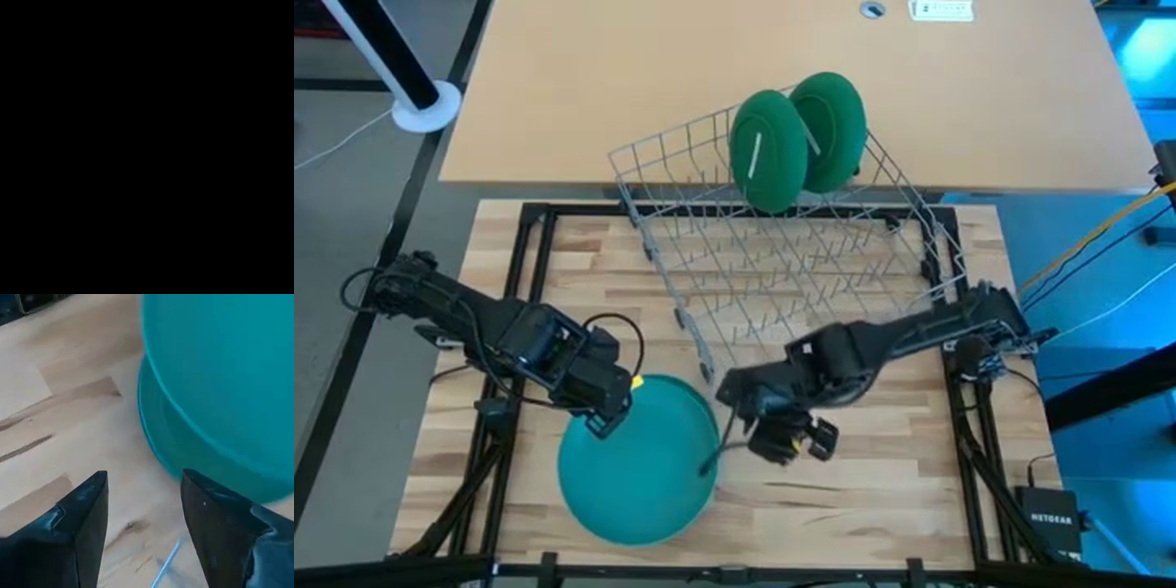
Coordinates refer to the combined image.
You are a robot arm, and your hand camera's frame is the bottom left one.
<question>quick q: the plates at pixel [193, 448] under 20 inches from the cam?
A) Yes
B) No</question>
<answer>A</answer>
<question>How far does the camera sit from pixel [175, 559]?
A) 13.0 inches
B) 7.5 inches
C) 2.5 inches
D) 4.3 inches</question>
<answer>A</answer>
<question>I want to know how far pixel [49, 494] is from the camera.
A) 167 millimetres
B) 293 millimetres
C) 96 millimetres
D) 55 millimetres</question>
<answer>B</answer>
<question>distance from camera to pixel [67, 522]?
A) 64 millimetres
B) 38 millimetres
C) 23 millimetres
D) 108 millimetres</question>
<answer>A</answer>
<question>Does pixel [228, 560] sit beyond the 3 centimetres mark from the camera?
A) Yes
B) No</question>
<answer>A</answer>
